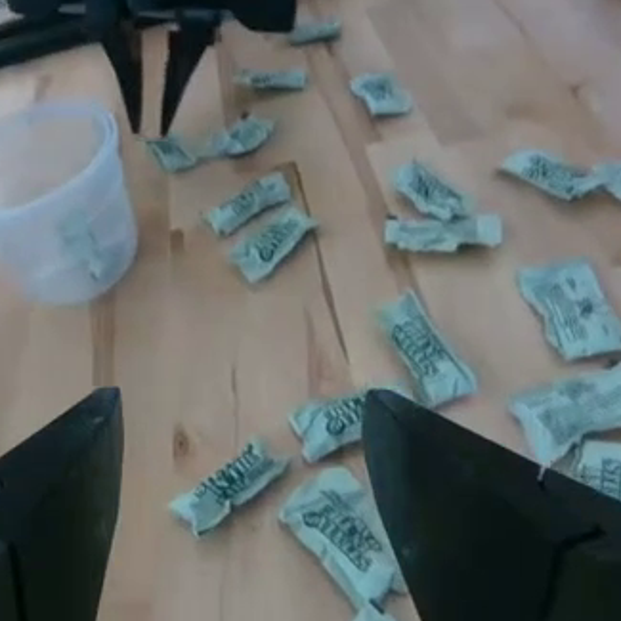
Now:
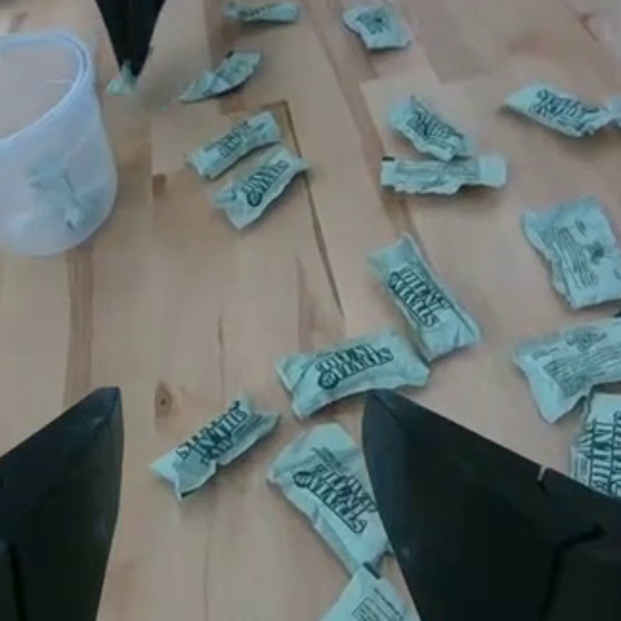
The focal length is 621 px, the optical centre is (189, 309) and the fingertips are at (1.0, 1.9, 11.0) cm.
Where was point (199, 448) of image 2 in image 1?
[215, 488]
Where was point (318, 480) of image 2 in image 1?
[325, 520]
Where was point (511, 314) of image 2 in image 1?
[506, 366]
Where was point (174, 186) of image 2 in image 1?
[191, 241]
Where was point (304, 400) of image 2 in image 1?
[313, 445]
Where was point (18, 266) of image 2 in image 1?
[43, 314]
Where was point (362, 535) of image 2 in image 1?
[367, 573]
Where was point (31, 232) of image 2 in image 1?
[57, 282]
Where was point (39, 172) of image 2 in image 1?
[66, 229]
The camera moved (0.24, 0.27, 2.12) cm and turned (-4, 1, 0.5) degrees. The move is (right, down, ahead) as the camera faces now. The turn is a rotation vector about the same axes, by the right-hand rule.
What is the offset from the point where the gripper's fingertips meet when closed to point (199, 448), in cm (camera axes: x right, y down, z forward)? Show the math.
Same point in image 1: (215, 488)
Lens distortion: small
Corrected for the turn = (215, 488) rotated by (4, -1, -0.5) degrees = (205, 442)
Shift in x = 205 - 199 = 6 px, too small to triangulate
Depth by eye ≈ 24.1 cm
Right of the camera = (x - centre x) × depth / focal length = (199 - 189) × 24.1 / 621 = 0.4 cm
Down from the camera = (y - centre y) × depth / focal length = (448 - 309) × 24.1 / 621 = 5.4 cm
Offset = (right, down, depth) - fingertips = (0.4, 5.4, 24.1) - (1.0, 1.9, 11.0) = (-0.6, 3.5, 13.1) cm
Is that point where the fingertips would close? no
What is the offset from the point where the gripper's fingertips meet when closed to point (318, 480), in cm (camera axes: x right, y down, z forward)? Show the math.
Same point in image 1: (325, 520)
Lens distortion: small
Corrected for the turn = (325, 520) rotated by (4, -1, -0.5) degrees = (313, 471)
Shift in y = 471 - 480 = -9 px, too small to triangulate
Depth by eye ≈ 22.7 cm
Right of the camera = (x - centre x) × depth / focal length = (318 - 189) × 22.7 / 621 = 4.7 cm
Down from the camera = (y - centre y) × depth / focal length = (480 - 309) × 22.7 / 621 = 6.3 cm
Offset = (right, down, depth) - fingertips = (4.7, 6.3, 22.7) - (1.0, 1.9, 11.0) = (3.7, 4.4, 11.7) cm
Is that point where the fingertips would close? no
